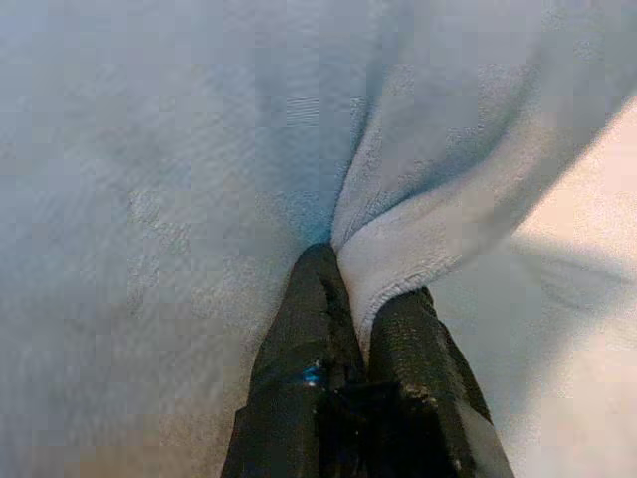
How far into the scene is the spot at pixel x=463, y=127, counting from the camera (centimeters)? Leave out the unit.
9.1

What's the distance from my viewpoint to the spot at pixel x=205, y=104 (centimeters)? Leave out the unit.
8.6

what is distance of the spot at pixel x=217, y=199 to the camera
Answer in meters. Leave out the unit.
0.085

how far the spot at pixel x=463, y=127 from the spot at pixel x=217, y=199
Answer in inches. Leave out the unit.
2.2

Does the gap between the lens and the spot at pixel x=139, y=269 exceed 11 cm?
No.

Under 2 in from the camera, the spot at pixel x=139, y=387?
No.

